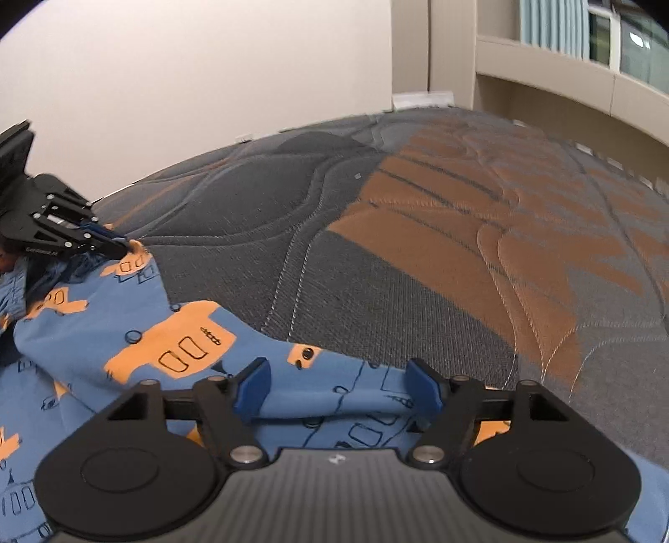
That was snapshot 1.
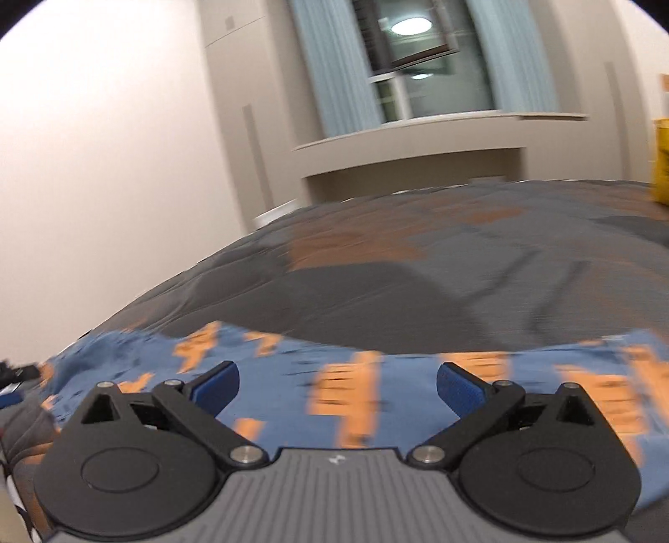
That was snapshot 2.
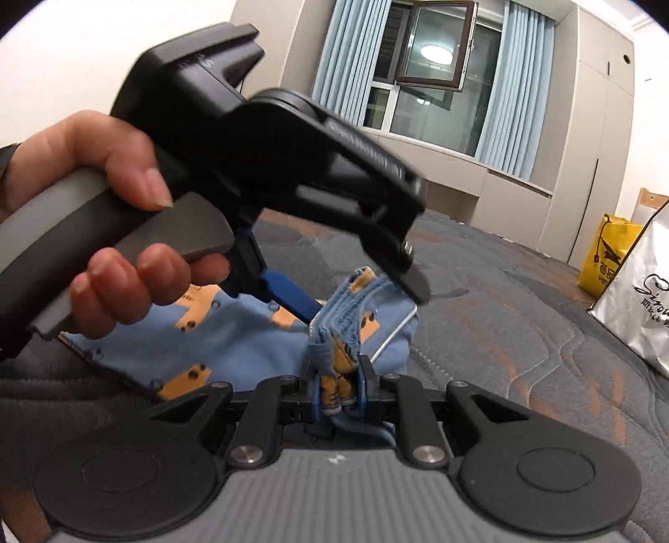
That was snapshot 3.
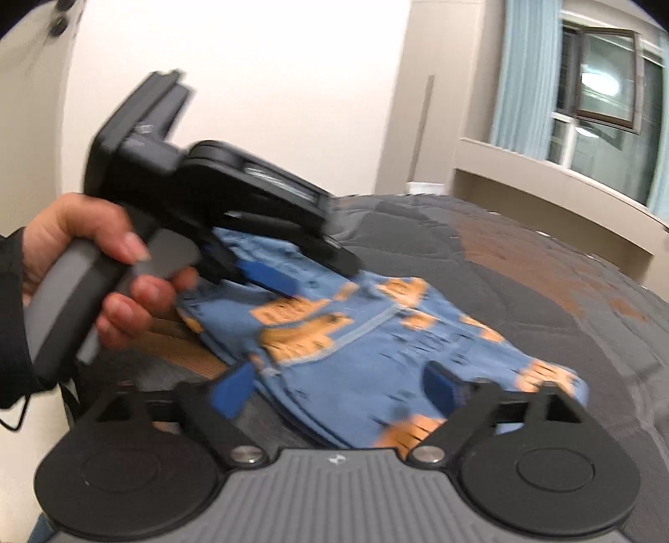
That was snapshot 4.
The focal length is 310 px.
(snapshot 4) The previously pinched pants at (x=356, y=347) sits 20 cm from the camera.
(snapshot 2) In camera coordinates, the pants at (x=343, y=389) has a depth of 21 cm.
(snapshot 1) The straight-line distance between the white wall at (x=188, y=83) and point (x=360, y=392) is 133 cm.
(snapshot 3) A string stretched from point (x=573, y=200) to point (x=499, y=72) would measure 106 cm.
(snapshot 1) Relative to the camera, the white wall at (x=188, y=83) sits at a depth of 93 cm.
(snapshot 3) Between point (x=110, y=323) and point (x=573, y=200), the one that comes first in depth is point (x=110, y=323).
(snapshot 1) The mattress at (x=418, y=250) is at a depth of 25 cm.
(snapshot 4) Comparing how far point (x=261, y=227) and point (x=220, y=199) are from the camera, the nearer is point (x=220, y=199).
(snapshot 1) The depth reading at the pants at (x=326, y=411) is 12 cm.
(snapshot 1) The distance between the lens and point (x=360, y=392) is 12 cm.
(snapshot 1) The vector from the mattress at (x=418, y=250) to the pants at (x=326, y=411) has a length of 17 cm.
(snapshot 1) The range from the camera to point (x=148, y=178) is 44 cm.
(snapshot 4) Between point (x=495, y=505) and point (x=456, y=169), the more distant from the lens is point (x=456, y=169).
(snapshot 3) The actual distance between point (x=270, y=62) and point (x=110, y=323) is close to 204 cm.
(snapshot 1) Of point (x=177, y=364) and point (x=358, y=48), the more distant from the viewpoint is point (x=358, y=48).
